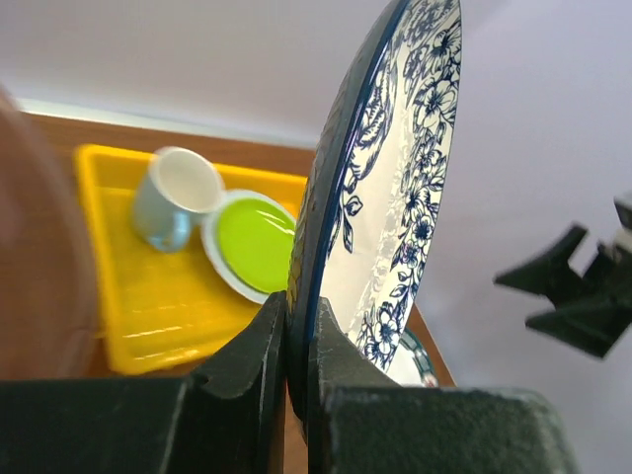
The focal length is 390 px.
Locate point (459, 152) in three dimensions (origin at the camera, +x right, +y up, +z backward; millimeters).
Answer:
(284, 181, -793)

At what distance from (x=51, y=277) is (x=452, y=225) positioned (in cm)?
70.2

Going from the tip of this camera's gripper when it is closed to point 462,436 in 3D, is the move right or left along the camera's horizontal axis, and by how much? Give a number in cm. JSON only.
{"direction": "right", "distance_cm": 2.0}

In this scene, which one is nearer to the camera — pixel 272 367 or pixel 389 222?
pixel 272 367

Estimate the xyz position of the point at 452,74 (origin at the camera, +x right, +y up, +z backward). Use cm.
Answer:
(7.3, 9.2, -21.3)

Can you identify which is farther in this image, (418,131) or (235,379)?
(418,131)

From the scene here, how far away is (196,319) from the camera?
0.460 m

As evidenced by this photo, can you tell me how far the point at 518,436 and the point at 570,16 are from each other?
845 millimetres

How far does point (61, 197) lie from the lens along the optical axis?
0.424m

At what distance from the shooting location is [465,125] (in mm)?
781

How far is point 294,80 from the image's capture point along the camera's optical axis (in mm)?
655

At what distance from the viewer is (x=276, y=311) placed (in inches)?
4.85

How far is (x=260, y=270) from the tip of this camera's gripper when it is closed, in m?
0.380

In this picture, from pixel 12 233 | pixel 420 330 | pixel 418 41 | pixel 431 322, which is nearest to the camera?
pixel 418 41

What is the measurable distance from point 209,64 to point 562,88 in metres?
0.597

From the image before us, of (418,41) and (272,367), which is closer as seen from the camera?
(272,367)

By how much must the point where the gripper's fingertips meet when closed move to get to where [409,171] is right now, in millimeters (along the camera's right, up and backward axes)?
(61, 66, -84)

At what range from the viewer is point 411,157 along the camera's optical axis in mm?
227

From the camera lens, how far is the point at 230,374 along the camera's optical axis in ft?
0.251

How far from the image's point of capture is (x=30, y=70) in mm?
435

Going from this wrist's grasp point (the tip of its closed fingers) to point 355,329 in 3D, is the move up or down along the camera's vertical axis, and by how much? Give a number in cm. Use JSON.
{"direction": "down", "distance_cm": 2.8}

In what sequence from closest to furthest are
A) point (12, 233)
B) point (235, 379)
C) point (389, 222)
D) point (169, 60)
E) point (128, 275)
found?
point (235, 379) → point (389, 222) → point (12, 233) → point (128, 275) → point (169, 60)

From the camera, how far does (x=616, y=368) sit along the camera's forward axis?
65.9cm

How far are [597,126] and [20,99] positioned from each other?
848mm

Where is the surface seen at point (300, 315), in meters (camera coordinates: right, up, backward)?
(-0.006, -0.020, -0.102)

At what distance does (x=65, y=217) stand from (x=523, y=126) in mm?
746

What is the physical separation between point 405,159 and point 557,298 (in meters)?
0.368
